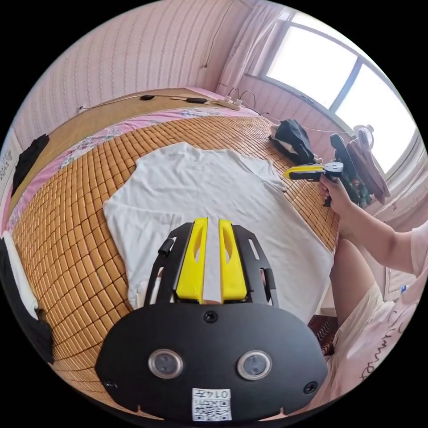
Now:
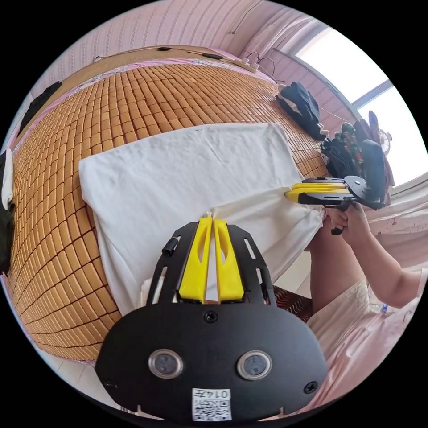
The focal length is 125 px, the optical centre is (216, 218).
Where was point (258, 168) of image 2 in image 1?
[286, 248]
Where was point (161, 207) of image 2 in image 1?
hidden
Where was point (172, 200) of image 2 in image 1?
hidden
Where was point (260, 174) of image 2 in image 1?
[288, 253]
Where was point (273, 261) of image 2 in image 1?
[306, 312]
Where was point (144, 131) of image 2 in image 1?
hidden
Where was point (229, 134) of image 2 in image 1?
[257, 223]
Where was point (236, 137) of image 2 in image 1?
[263, 223]
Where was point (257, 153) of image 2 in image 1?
[282, 232]
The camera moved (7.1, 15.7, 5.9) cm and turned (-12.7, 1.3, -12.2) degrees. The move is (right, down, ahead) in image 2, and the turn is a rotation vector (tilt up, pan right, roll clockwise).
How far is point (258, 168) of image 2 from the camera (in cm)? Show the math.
Same point in image 1: (286, 248)
Lens distortion: too large to triangulate
Depth by eye ≈ 25.3 cm
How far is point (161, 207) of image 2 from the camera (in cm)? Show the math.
Same point in image 1: hidden, so can't triangulate
Depth by eye ≈ 17.7 cm
